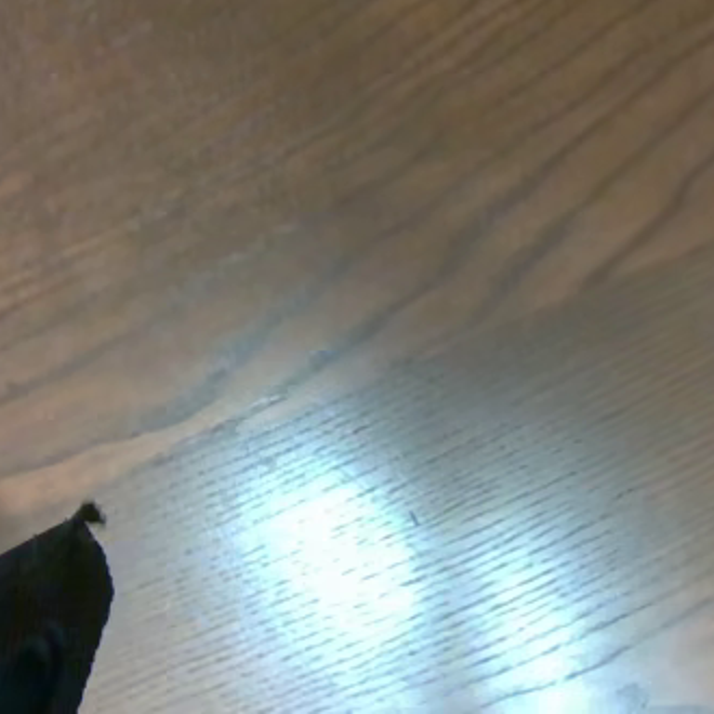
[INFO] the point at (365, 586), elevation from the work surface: 0 centimeters.
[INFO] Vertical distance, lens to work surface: 26 centimeters.
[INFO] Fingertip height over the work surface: 17 centimeters.
